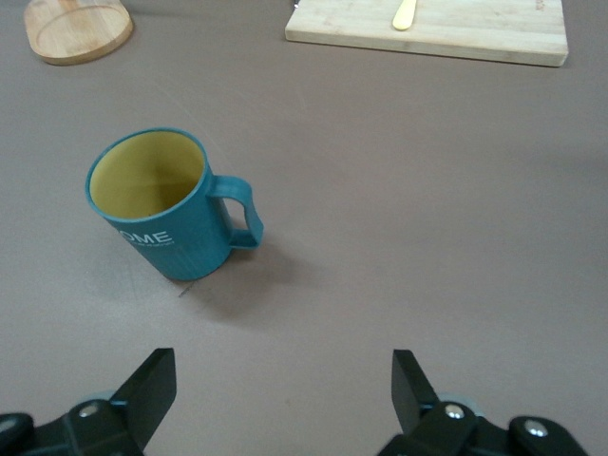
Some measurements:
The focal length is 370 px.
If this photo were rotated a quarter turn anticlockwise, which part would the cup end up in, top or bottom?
bottom
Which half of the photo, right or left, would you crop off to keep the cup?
right
